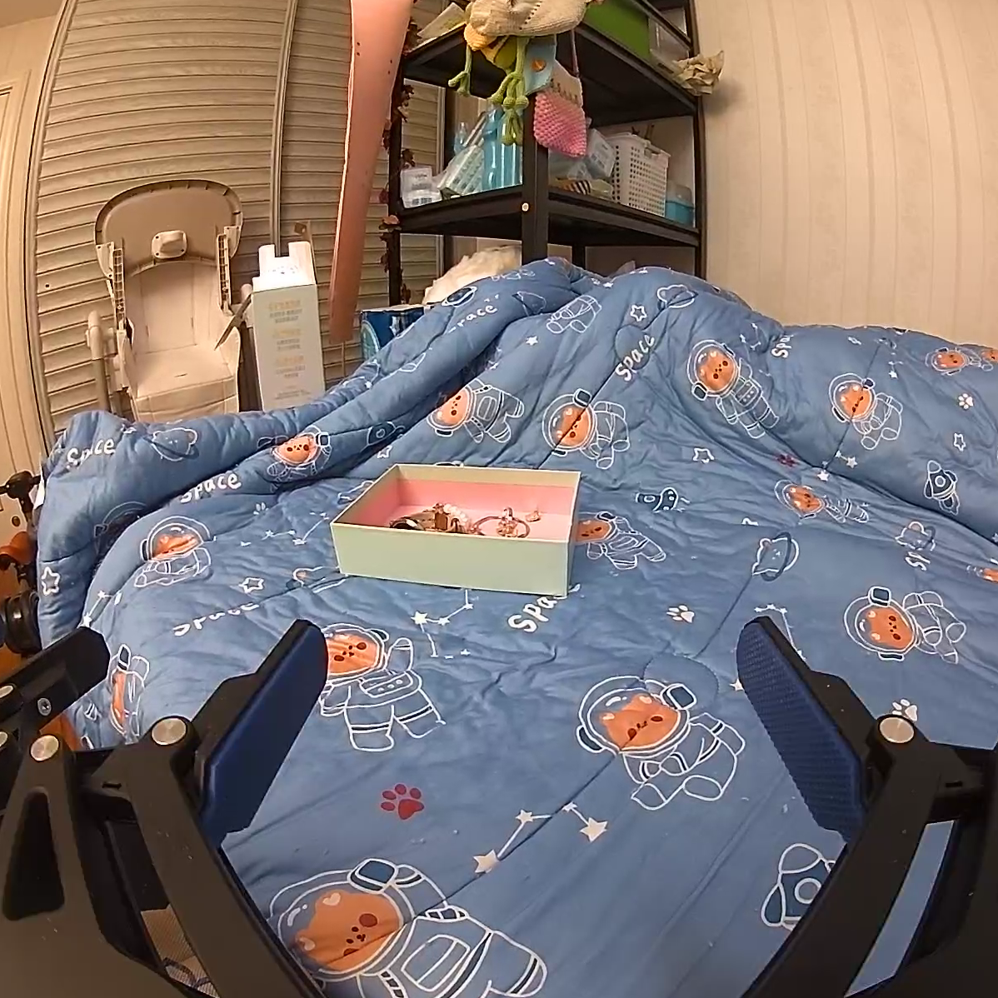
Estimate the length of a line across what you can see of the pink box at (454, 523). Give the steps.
True size ~ 22.0 cm
Edge pixels: (341, 513), (573, 534)
Size in the image = sqrt((573 - 341)**2 + (534 - 513)**2) = 233 px
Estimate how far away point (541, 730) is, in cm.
26.5
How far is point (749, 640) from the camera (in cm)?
10.3
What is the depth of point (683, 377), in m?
0.616
